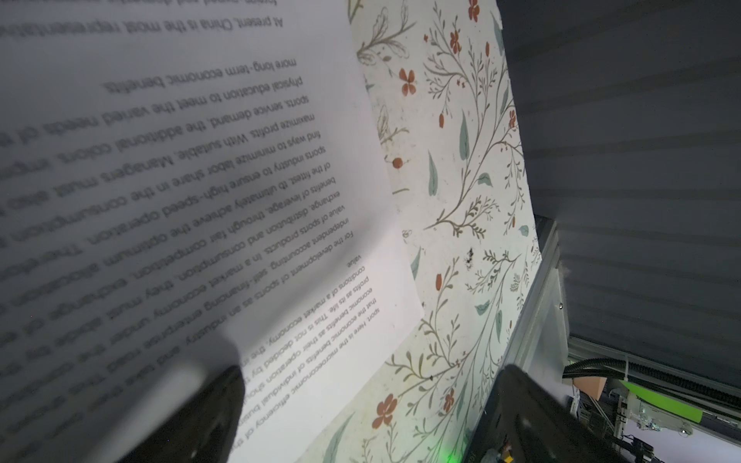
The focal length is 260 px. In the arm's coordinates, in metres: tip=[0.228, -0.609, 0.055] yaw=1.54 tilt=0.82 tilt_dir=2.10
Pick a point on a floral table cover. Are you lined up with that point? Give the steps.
Floral table cover: at (430, 49)
Going straight down, the gripper lands at: (317, 345)
Error right in the picture: about 0.074 m
Error up in the picture: about 0.147 m
Picture right, in the arm's axes = (cos(yaw), sin(yaw)) = (cos(1.54), sin(1.54)) = (0.031, 1.000)
Picture up, in the arm's axes = (-sin(yaw), cos(yaw)) = (-1.000, 0.031)
Move = error right * picture right + error up * picture up = 0.074 * (0.031, 1.000) + 0.147 * (-1.000, 0.031) = (-0.145, 0.079) m
Target = tip + move = (0.228, -0.609) + (-0.145, 0.079) = (0.083, -0.530) m
Length of the move = sqrt((-0.145)^2 + 0.079^2) = 0.165 m
Lined up (within 0.02 m)? 0.165 >= 0.02, so no
